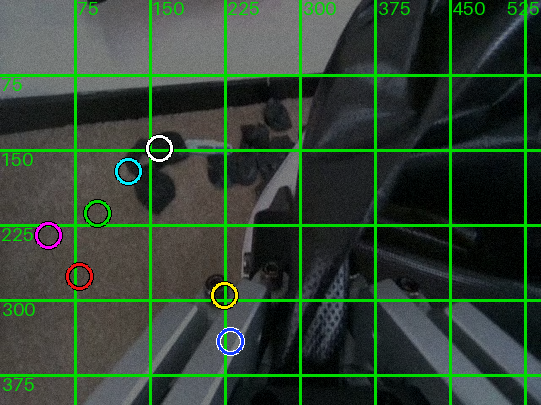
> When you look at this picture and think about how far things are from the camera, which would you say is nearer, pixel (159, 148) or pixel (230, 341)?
pixel (230, 341)
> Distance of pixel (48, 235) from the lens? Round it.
around 0.40 m
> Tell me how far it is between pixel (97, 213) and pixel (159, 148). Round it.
around 0.14 m
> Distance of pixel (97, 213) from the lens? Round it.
around 0.44 m
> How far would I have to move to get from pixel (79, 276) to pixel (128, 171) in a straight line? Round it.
around 0.15 m
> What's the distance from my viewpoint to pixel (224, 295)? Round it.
around 0.09 m
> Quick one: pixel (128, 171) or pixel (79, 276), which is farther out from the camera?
pixel (128, 171)
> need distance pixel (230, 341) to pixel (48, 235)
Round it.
around 0.46 m
